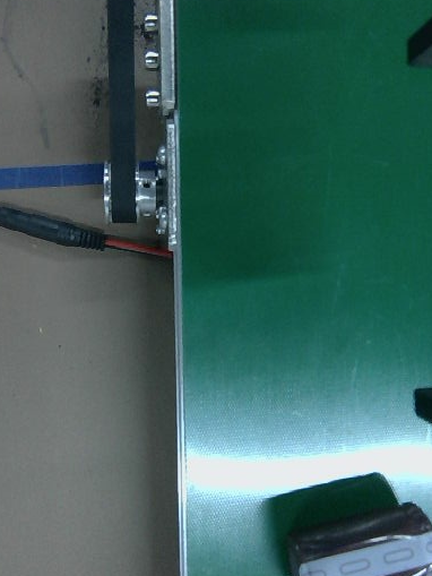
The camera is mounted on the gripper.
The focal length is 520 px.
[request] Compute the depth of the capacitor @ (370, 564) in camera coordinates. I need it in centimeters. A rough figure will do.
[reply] About 20 cm.
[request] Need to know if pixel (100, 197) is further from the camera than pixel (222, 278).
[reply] Yes.
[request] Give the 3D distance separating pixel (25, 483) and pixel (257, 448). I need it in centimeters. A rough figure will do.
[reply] About 12 cm.
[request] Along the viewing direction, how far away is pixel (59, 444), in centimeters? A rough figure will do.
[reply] About 26 cm.
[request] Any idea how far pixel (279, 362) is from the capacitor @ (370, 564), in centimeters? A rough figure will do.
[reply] About 8 cm.
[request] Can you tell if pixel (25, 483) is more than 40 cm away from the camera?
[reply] No.
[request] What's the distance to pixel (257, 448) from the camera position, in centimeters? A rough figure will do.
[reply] About 20 cm.
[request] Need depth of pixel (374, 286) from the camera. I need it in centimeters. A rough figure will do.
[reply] About 21 cm.
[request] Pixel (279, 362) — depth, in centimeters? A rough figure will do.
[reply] About 20 cm.
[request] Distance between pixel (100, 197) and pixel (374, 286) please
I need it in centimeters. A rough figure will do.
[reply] About 14 cm.
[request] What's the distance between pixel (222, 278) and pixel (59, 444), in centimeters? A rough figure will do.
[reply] About 13 cm.
